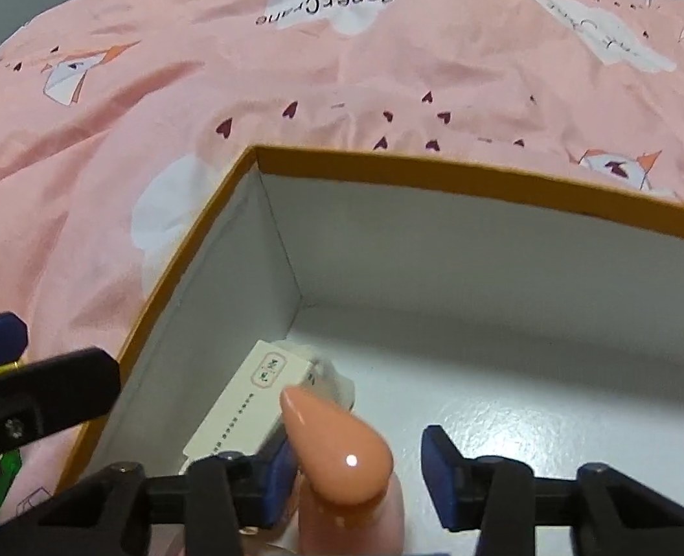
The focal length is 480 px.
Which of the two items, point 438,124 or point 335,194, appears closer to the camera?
point 335,194

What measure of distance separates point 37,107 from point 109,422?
38.2 cm

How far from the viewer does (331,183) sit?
20.7 cm

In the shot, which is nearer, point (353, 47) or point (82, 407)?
point (82, 407)

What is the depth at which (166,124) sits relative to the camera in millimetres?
325

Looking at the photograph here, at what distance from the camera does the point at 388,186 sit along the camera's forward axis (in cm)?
20.0

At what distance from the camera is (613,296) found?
205 millimetres

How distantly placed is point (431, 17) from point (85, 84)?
0.350 meters

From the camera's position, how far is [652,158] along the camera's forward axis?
33.5cm

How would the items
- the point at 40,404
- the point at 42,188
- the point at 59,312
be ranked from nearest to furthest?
the point at 40,404
the point at 59,312
the point at 42,188

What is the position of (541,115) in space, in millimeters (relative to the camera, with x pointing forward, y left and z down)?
(365, -163, -138)

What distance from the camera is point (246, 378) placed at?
0.617 feet

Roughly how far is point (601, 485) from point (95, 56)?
1.878ft

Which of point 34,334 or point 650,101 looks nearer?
point 34,334

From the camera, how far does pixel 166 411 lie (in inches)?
6.65

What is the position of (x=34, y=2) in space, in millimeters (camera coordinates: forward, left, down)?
(1137, 983, -904)

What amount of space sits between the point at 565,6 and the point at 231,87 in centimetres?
48.7

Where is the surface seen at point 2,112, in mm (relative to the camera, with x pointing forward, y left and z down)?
(360, 322, -164)

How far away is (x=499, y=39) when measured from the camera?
426 millimetres

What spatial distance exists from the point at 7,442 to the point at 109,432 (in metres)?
0.060

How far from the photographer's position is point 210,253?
0.190 meters

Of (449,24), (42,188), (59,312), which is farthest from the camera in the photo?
(449,24)

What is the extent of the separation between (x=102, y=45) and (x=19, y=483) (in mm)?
480
